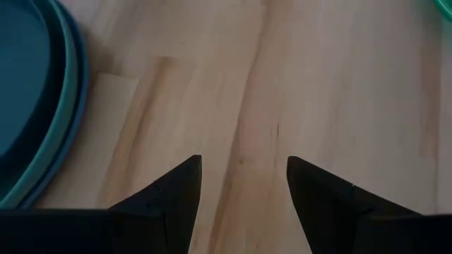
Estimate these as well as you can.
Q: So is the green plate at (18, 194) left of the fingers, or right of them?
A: I'd say left.
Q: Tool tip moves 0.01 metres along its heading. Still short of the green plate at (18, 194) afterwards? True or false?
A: True.
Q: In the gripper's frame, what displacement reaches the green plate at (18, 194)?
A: It's 0.145 metres to the left, 0.033 metres down and 0.025 metres forward in the gripper's frame.
